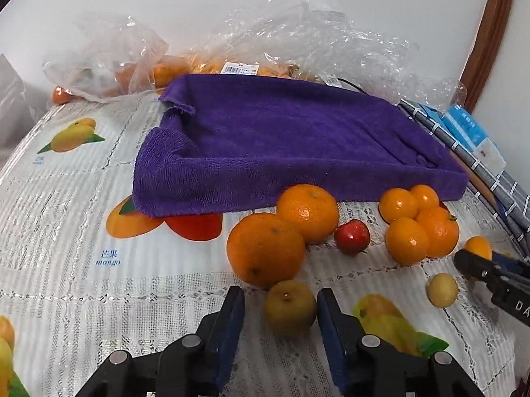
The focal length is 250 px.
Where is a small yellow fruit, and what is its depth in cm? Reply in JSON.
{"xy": [442, 289], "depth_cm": 14.2}
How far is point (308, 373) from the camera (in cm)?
10.6
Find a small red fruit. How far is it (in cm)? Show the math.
Position in the image: (351, 235)
Endpoints: (345, 222), (360, 252)
Size in the image = sqrt((360 - 345)**2 + (252 - 222)**2) = 34 px
Real size ~ 2.2 cm
Distance from the camera = focal length * real size / size in the image = 250 * 2.2 / 34 = 16.2 cm
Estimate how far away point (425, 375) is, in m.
0.062
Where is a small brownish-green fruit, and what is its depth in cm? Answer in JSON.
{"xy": [290, 312], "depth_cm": 10.6}
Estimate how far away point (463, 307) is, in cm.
15.2
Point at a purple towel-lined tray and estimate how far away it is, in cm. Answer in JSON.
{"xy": [284, 145], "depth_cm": 22.9}
